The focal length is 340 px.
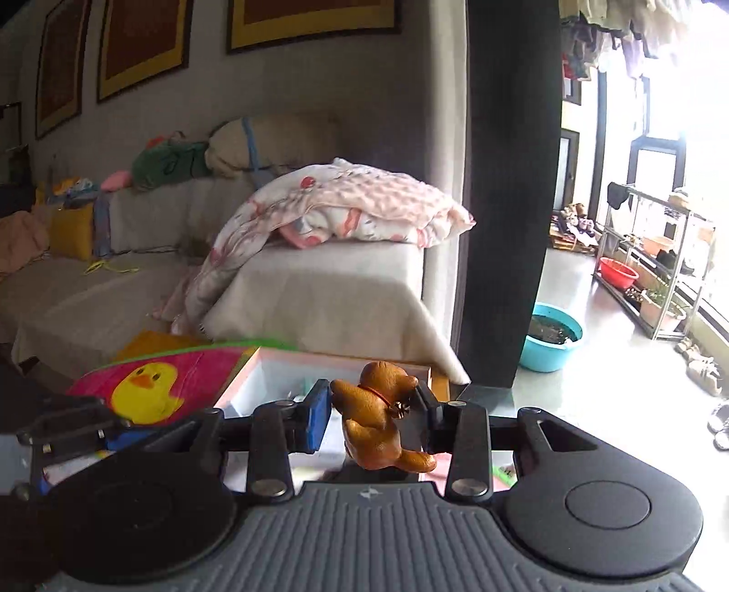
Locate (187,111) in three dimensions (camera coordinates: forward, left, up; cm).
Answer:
(109.7, 75.8, 81.7)

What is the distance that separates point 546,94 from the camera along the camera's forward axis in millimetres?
681

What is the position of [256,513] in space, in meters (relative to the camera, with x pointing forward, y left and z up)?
(0.048, 0.019, -0.035)

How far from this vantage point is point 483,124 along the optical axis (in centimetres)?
71.3

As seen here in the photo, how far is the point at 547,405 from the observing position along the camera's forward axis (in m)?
1.09

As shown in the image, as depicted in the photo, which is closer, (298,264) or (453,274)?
(298,264)

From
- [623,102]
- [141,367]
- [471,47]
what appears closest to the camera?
[141,367]

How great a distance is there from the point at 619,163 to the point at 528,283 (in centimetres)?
249.5

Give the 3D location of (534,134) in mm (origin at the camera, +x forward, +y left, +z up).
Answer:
(730, -433, 453)

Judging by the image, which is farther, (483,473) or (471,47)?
(471,47)

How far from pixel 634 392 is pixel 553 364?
45.2 centimetres

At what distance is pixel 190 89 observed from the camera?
106.2cm

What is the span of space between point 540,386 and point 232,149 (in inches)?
54.96

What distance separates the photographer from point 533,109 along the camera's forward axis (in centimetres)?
70.2

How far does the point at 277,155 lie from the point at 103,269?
773mm

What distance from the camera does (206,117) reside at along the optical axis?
3.594ft

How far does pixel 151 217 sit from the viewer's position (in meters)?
1.11

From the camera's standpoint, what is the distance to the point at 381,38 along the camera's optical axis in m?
0.91

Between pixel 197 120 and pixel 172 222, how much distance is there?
0.44 meters

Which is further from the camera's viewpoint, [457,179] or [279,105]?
[279,105]

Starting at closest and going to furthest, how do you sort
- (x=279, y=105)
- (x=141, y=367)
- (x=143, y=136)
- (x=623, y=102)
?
(x=141, y=367), (x=279, y=105), (x=143, y=136), (x=623, y=102)

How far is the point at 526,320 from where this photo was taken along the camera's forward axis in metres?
1.01

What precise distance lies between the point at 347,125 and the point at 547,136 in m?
0.65
